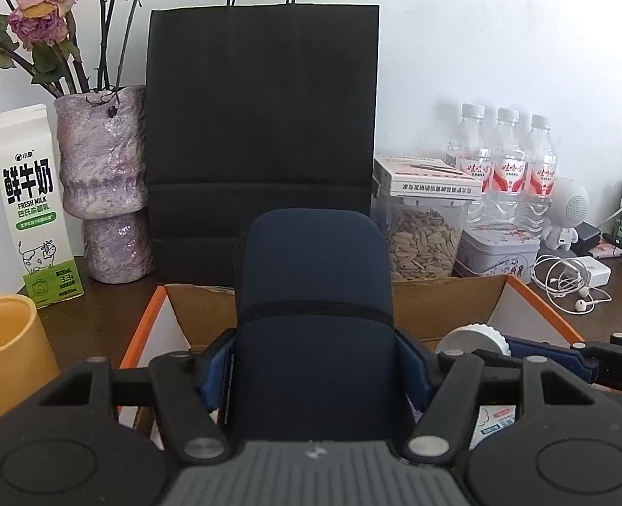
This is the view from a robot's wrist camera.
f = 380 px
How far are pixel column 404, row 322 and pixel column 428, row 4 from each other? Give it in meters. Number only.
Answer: 0.426
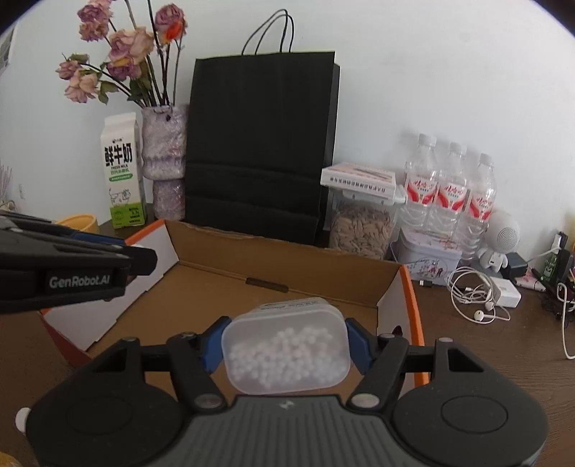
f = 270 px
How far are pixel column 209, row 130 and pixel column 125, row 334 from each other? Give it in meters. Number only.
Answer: 0.345
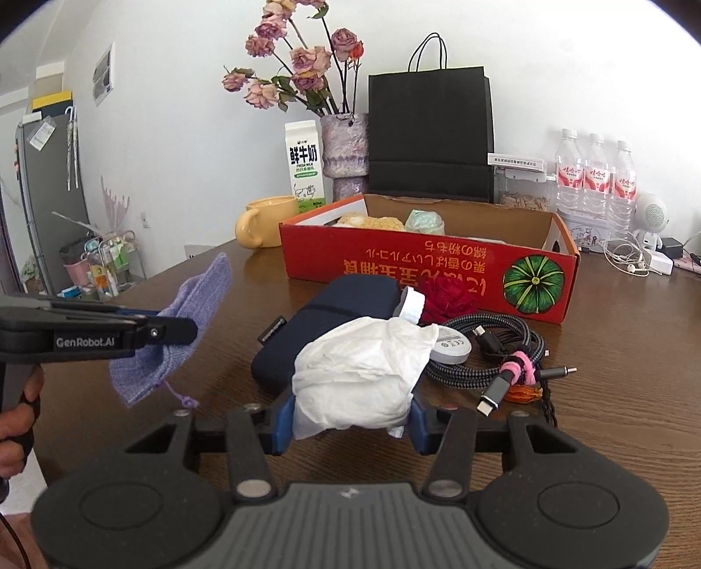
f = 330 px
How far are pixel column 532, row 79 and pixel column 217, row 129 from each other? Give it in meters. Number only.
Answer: 0.987
